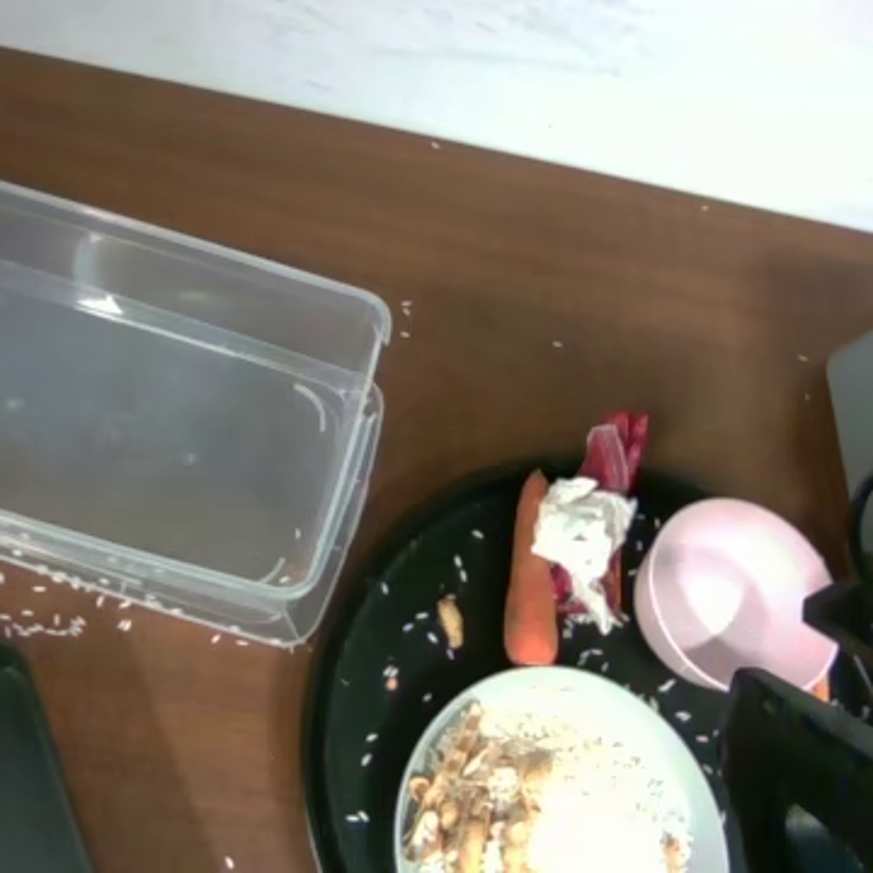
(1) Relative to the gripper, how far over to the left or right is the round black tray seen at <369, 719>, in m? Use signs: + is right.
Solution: 0.013
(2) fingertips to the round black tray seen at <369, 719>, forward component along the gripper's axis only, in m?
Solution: 0.264
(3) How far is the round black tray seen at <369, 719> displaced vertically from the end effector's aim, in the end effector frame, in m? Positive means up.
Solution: -0.271
